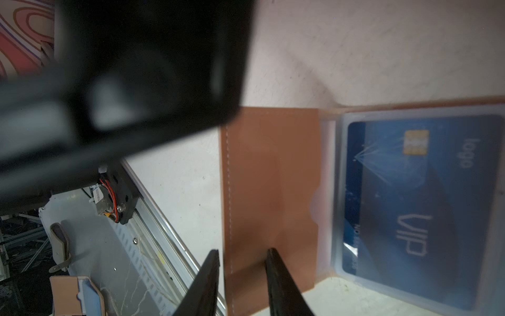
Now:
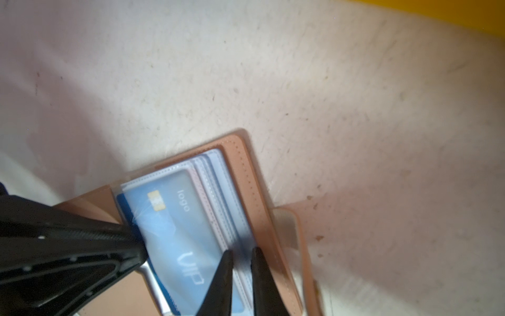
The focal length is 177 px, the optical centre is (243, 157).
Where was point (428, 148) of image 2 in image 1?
out of view
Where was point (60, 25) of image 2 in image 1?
out of view
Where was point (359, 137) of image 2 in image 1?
out of view
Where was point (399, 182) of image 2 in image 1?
out of view
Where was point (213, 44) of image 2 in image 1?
out of view
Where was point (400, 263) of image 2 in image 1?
out of view
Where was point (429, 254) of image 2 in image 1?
out of view
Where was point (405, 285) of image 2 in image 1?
out of view
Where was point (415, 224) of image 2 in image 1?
out of view
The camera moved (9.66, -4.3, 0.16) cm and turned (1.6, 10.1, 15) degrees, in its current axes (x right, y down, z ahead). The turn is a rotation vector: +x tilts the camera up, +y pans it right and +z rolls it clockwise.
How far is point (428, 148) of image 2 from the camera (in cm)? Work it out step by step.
Match in image 1: out of view, so can't triangulate
Estimated depth ≈ 6.6 cm
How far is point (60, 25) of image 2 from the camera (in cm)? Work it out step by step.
Match in image 1: out of view, so can't triangulate
Estimated depth ≈ 10.7 cm
